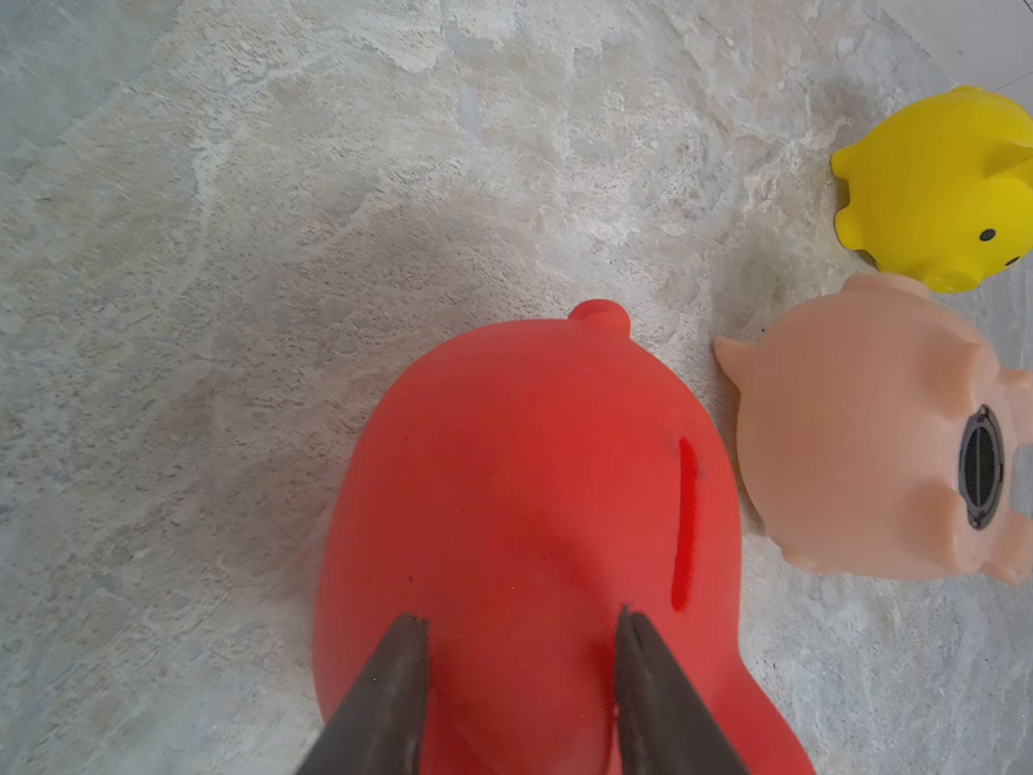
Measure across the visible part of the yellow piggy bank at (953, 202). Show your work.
Real size ≈ 10.8 cm
Edge pixels: (907, 107), (989, 275)
Size in the image = sqrt((989 - 907)^2 + (275 - 107)^2) = 187 px
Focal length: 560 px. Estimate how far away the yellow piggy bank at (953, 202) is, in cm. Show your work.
Depth = focal length * real size / size in the image = 560 * 10.8 / 187 = 32.3 cm
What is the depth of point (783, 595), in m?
0.263
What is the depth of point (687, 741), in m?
0.064
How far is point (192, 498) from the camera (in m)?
0.148
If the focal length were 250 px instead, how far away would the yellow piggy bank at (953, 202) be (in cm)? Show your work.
Depth = focal length * real size / size in the image = 250 * 10.8 / 187 = 14.4 cm
